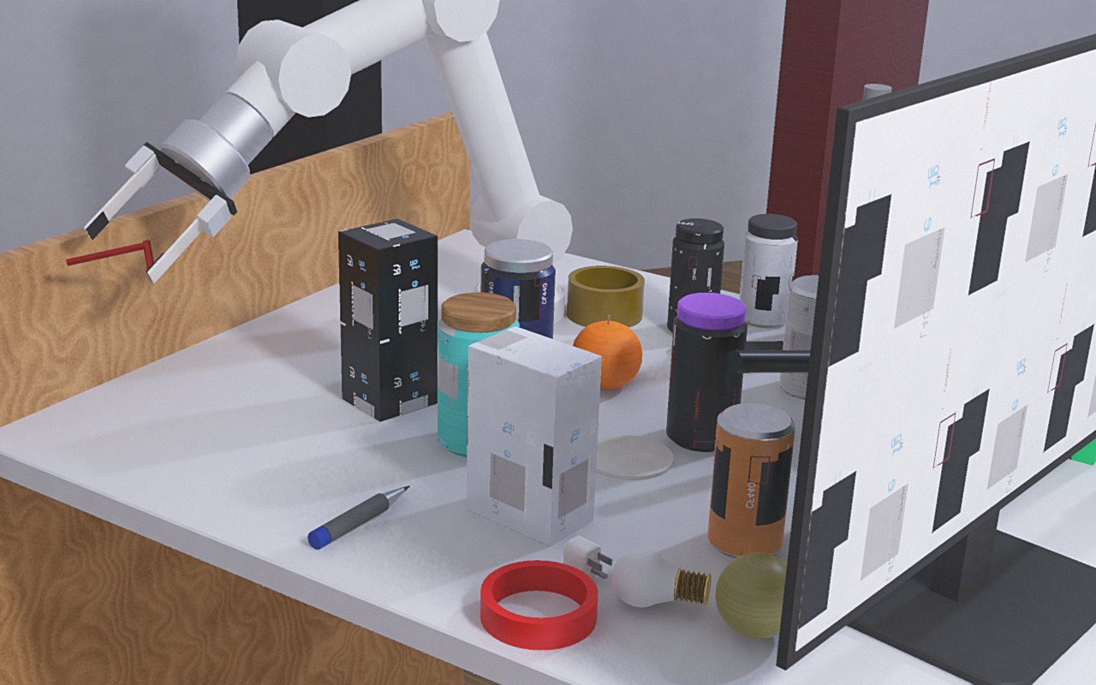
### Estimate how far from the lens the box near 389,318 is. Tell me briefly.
Close to 1.45 m.

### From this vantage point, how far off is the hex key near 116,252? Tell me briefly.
About 1.42 m from the camera.

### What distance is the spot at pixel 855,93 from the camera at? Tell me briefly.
Roughly 2.58 m.

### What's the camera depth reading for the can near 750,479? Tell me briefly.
I'd estimate 1.23 m.

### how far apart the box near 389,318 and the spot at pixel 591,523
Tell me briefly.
I'd say 0.31 m.

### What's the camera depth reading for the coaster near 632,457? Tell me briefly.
It's 1.43 m away.

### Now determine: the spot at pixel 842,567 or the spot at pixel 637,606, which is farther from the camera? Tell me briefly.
The spot at pixel 637,606 is the more distant one.

